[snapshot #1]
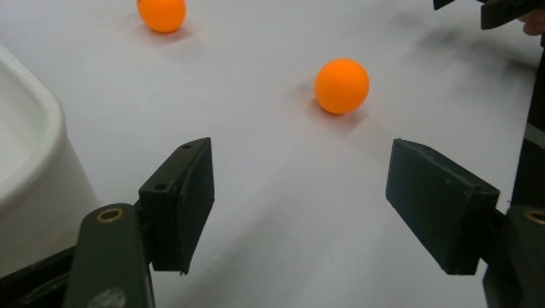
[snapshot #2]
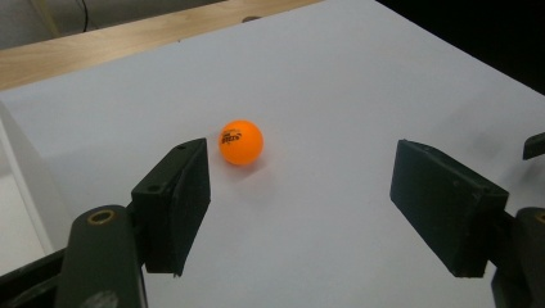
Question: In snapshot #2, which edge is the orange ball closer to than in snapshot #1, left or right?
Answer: Left.

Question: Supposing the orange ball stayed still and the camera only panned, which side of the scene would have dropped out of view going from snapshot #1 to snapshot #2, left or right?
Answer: Left.

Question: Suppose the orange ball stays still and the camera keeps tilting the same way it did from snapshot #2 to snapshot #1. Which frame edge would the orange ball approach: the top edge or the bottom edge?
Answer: The top edge.

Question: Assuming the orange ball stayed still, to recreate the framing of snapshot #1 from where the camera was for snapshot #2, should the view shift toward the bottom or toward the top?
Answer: Toward the bottom.

